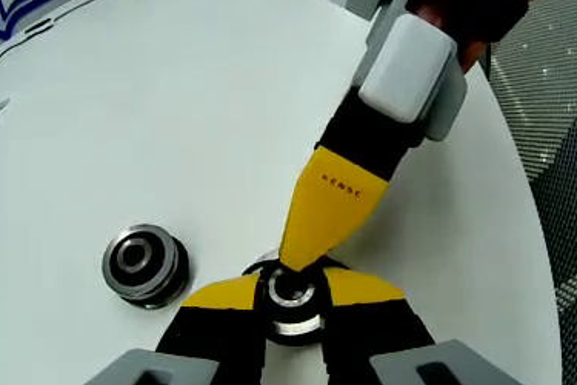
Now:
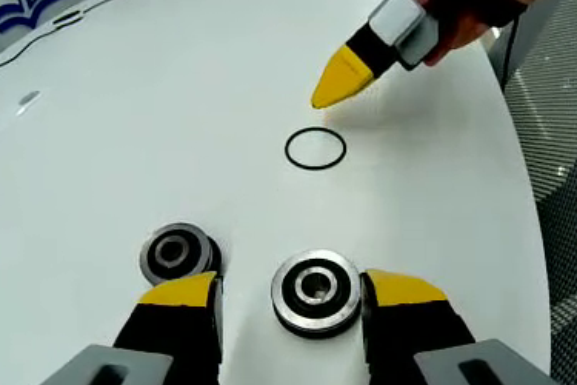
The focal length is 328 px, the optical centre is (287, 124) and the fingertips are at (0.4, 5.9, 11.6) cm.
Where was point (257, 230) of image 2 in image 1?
[227, 230]
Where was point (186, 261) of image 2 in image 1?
[149, 265]
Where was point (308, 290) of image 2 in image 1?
[283, 292]
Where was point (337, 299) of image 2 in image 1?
[313, 301]
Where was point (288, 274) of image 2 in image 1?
[261, 276]
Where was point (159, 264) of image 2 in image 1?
[121, 269]
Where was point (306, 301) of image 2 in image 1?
[282, 304]
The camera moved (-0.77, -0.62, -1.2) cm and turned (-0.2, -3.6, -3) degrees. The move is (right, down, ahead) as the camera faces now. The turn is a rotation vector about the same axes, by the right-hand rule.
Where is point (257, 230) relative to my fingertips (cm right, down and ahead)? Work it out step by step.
Same point in image 1: (227, 230)
Lens distortion: too large to triangulate
Depth ~ 18.6 cm
Right of the camera ~ -1.8 cm
Down from the camera ~ 6.2 cm
Offset = (right, down, depth) - fingertips = (-1.8, 6.2, 18.6) - (0.4, 5.9, 11.6) = (-2.2, 0.3, 7.0) cm
Between the fingers? no
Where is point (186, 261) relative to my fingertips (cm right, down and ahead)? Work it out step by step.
Same point in image 1: (149, 265)
Lens distortion: too large to triangulate
Depth ~ 15.1 cm
Right of the camera ~ -5.1 cm
Down from the camera ~ 6.9 cm
Offset = (right, down, depth) - fingertips = (-5.1, 6.9, 15.1) - (0.4, 5.9, 11.6) = (-5.5, 1.0, 3.5) cm
Between the fingers? no
